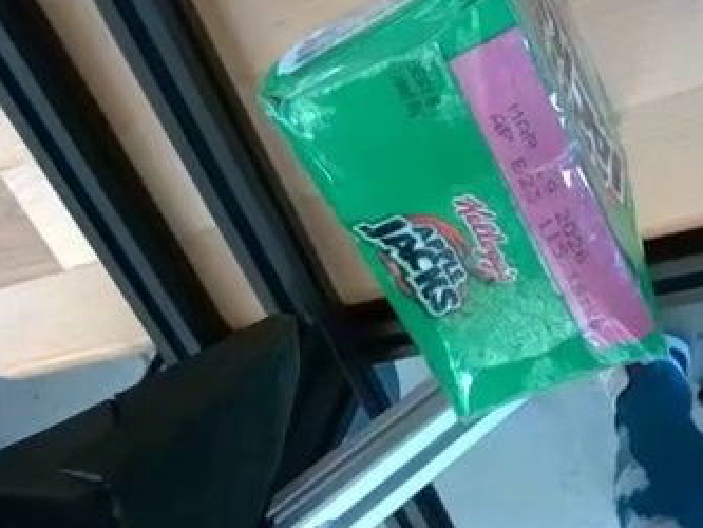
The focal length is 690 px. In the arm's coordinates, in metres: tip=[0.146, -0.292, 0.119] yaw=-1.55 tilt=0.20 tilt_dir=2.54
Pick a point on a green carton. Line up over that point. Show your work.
Green carton: at (469, 203)
Spot straight below the gripper: (507, 330)
Offset right in the image ~ -0.007 m
Offset up in the image ~ 0.023 m
Image right, in the arm's axes = (cos(yaw), sin(yaw)) = (cos(-1.55), sin(-1.55)) = (0.021, -1.000)
Image up, in the arm's axes = (-sin(yaw), cos(yaw)) = (1.000, 0.021)
Move = offset right * image right + offset up * image up = -0.007 * (0.021, -1.000) + 0.023 * (1.000, 0.021) = (0.023, 0.007) m
New position = tip + move = (0.146, -0.292) + (0.023, 0.007) = (0.169, -0.285) m
Length of the move = sqrt(0.023**2 + 0.007**2) = 0.024 m
Lined up already (within 0.02 m)? 0.024 >= 0.02, so no
